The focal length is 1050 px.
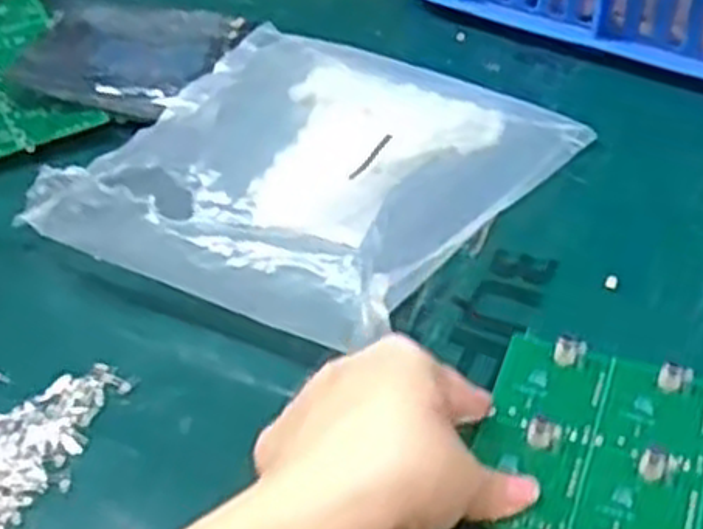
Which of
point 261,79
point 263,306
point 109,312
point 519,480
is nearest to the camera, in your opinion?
point 519,480

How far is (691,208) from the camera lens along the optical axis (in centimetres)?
55.0

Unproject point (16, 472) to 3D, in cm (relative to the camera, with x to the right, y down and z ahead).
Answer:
(-13.9, 8.6, 42.8)

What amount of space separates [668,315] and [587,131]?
5.61 inches

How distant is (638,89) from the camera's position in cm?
64.9

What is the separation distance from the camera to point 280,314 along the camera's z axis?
1.549ft

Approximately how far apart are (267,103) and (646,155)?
0.719ft

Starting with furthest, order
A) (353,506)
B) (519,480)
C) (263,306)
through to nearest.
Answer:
(263,306) > (519,480) > (353,506)

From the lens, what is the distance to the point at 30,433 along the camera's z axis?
0.443m

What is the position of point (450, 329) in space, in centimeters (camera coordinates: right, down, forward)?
(4.7, 3.1, 49.3)

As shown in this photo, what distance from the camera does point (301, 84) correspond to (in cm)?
63.9

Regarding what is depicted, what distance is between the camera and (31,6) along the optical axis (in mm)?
719

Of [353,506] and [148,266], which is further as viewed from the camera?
[148,266]

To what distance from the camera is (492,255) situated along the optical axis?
0.531m

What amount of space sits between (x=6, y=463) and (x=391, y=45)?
37.6 centimetres

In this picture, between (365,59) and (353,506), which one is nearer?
(353,506)

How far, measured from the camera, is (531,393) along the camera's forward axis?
450mm

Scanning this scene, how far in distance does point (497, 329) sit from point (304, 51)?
10.35 inches

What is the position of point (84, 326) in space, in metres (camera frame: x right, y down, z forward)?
(-0.131, 0.031, 0.512)

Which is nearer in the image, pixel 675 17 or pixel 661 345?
pixel 661 345

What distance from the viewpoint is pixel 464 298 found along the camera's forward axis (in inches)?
20.09

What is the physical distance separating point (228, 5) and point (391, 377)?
43.7 centimetres

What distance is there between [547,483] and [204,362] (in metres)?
0.181
